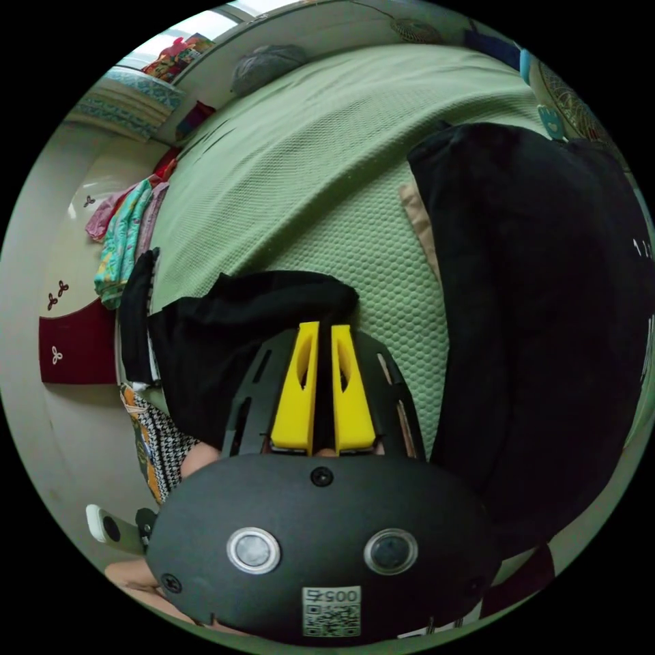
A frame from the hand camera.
Q: So which is further, the spot at x=257, y=237 or the spot at x=420, y=364? Answer in a sentence.
A: When the spot at x=257, y=237 and the spot at x=420, y=364 are compared by camera distance, the farther is the spot at x=257, y=237.
Q: depth of the spot at x=348, y=246
Round it. Tell me briefly.
A: The camera depth at the spot at x=348, y=246 is 18 cm.
Q: What's the length of the vector from the spot at x=279, y=280 to the spot at x=257, y=237? Round it. Answer in a sentence.
A: Going straight from the spot at x=279, y=280 to the spot at x=257, y=237 covers 10 cm.
